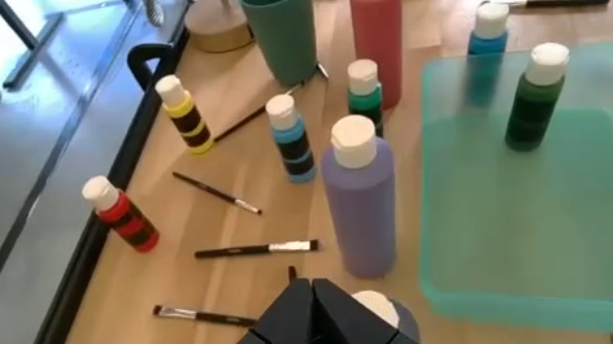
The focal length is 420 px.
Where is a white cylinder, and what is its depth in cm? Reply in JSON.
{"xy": [352, 130], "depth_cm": 26.1}
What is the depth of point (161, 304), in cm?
42.4
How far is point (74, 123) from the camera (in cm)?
218.2
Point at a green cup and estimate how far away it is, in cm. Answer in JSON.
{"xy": [278, 7], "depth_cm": 45.0}
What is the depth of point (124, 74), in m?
2.326
